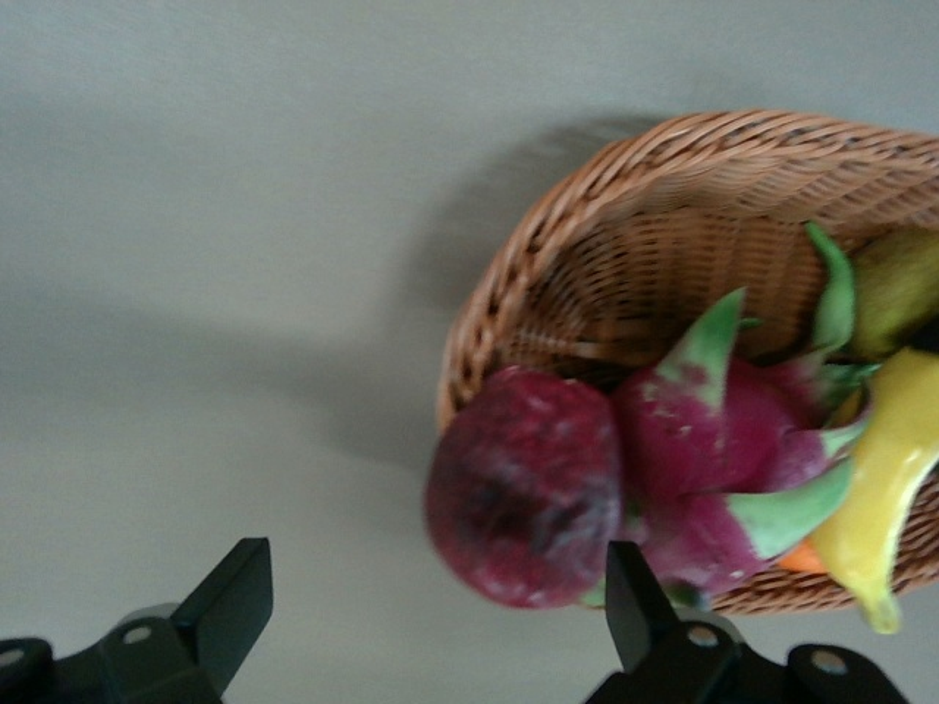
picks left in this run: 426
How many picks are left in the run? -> There are 426 picks left in this run.
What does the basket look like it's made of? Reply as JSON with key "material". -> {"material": "wicker"}
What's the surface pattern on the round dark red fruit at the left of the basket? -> mottled, with dark patches
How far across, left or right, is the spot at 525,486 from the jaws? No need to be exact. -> 3 cm right
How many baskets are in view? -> one
